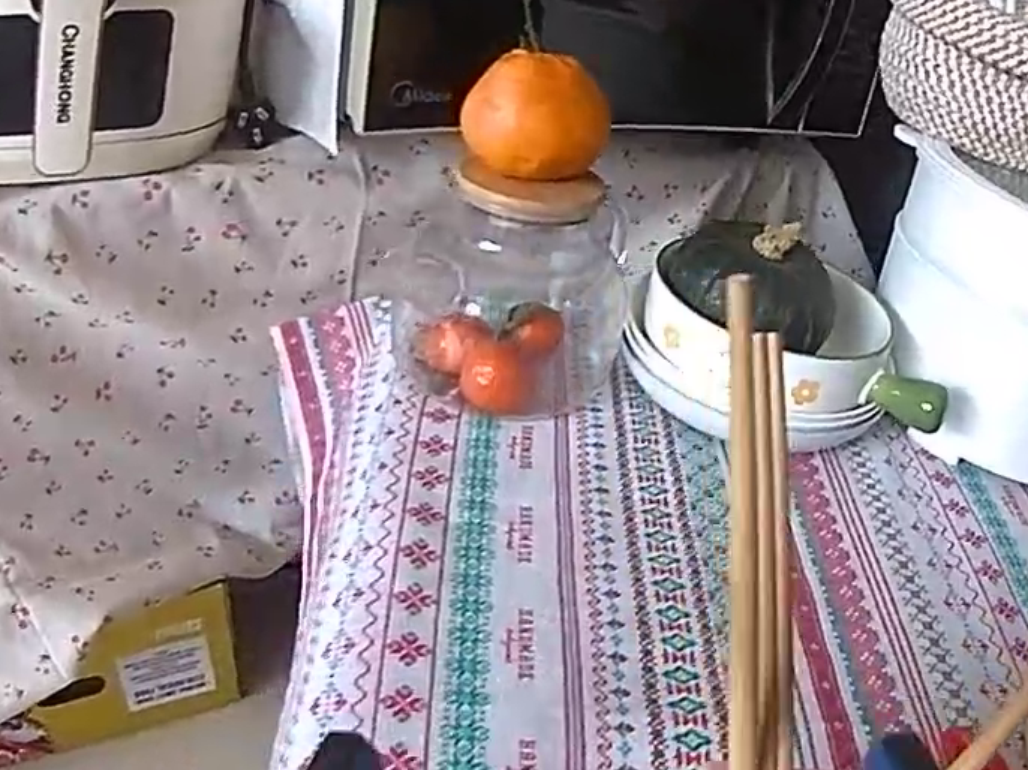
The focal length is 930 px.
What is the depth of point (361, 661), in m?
0.36
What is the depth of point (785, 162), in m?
0.75
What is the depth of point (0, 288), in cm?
45.7
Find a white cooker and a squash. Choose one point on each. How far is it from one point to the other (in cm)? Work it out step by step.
White cooker: at (997, 267), depth ≈ 48.4 cm
Squash: at (788, 274), depth ≈ 49.6 cm
Difference in the image plane ≈ 12.2 cm
Depth difference = 49.6 - 48.4 = 1.2 cm
Total distance = √(difference in the image plane² + depth difference²) = √(12.2² + 1.2²) = 12.3 cm
